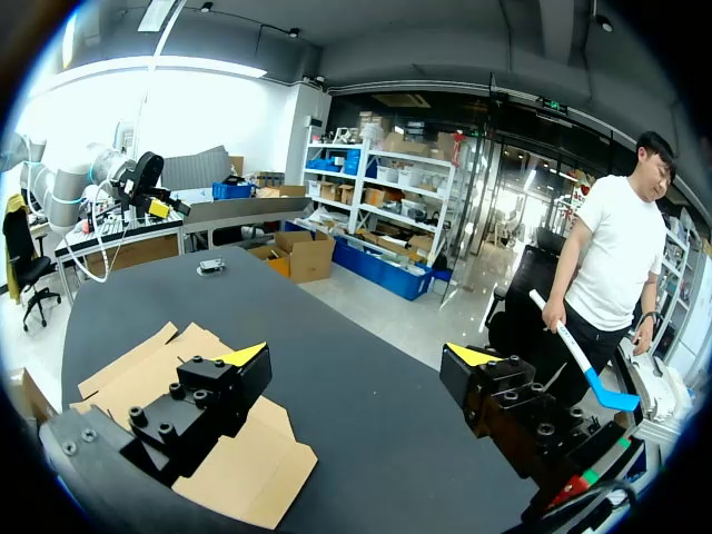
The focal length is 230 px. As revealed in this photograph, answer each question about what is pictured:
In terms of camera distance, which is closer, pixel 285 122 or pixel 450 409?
pixel 450 409

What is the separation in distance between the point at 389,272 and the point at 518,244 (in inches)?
122.41

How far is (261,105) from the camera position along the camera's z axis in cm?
272.6

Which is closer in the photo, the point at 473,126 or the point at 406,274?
the point at 406,274

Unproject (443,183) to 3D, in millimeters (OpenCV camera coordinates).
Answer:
(939, -942, 2376)

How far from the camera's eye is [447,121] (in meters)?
3.002

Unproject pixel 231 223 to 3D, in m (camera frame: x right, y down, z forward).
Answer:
(-1.156, -0.407, 1.891)

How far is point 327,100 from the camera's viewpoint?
329.1 cm

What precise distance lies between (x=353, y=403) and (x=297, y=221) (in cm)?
309.5

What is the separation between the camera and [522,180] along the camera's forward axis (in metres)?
3.187

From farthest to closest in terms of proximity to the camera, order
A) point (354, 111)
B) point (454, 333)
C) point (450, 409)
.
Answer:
point (354, 111)
point (454, 333)
point (450, 409)

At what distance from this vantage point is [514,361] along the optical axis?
0.241 ft

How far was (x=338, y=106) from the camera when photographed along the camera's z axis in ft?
11.254

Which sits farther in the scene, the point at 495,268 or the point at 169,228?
the point at 495,268

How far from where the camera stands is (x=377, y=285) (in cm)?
244.3

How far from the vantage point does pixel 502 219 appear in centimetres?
382.5

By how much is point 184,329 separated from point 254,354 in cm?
45.7

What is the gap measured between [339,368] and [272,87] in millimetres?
4012

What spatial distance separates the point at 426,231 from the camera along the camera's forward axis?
2752mm

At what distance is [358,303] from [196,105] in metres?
3.318

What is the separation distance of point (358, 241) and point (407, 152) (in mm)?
1165

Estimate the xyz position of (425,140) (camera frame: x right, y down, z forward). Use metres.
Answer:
(0.692, -1.319, 2.116)

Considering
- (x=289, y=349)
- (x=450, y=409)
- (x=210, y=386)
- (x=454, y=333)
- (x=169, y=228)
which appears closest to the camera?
(x=210, y=386)
